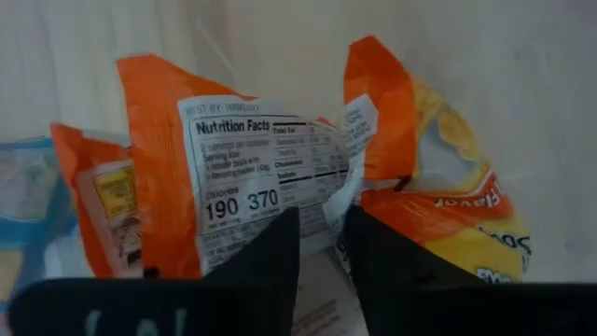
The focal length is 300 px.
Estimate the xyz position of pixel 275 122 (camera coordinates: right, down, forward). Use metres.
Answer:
(-0.009, -0.017, 0.108)

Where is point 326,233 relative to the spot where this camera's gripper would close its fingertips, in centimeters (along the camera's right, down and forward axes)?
(0.0, 0.4, 0.2)

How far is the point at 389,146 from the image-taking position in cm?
9.7

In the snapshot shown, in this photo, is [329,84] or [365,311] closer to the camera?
[365,311]

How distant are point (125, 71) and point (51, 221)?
0.185 meters

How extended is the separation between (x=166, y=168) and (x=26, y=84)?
0.803 feet

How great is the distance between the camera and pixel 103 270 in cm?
8.3

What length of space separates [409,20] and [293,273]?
0.592 ft

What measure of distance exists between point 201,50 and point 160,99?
0.144 m

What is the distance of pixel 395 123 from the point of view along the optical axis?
0.097 metres

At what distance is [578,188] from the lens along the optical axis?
17.5 cm

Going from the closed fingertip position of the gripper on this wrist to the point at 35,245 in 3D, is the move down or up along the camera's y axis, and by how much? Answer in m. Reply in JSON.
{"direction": "down", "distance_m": 0.030}

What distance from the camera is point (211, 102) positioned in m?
0.094

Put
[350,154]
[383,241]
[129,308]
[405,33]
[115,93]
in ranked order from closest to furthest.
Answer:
1. [129,308]
2. [383,241]
3. [350,154]
4. [405,33]
5. [115,93]

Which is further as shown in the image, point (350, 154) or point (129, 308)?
point (350, 154)

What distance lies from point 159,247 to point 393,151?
0.075 meters

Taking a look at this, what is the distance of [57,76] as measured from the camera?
0.233 m

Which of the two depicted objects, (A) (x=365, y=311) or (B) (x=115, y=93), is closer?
(A) (x=365, y=311)

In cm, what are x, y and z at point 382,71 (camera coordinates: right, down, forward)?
(2.7, -3.2, 9.7)

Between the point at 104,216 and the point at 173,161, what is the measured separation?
25mm

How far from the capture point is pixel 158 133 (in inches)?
3.40

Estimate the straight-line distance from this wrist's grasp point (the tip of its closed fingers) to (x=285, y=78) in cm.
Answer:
12.5

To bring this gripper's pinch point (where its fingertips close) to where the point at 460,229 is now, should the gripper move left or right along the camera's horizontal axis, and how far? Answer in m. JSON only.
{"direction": "right", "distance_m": 0.044}

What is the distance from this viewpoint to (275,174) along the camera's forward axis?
10.4 cm

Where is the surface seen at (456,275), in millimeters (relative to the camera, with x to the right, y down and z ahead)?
(31, 21, 60)

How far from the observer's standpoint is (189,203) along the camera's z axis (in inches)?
3.40

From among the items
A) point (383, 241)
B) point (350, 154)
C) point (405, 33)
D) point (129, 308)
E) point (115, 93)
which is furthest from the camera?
point (115, 93)
